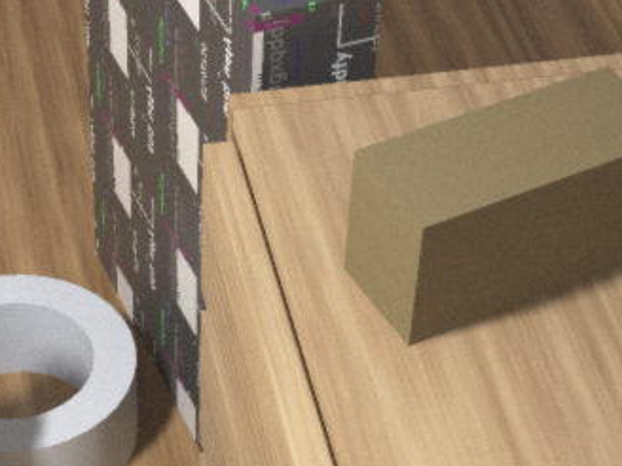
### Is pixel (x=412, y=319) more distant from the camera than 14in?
Yes.

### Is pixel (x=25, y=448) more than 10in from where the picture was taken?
Yes.

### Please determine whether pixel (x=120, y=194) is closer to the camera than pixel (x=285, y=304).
No.

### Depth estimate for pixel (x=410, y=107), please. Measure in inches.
27.6in.

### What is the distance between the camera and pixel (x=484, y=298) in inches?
24.2in.

